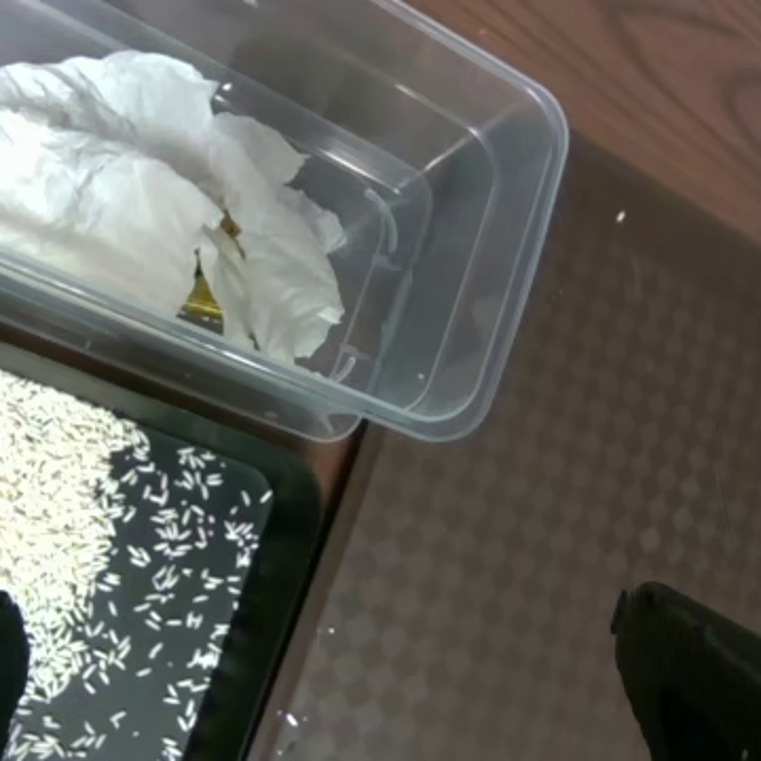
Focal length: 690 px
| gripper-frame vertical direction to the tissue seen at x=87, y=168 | up |
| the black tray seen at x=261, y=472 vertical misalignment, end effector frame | 95 mm down |
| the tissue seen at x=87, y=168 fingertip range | 178 mm |
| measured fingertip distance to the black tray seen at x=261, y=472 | 205 mm |
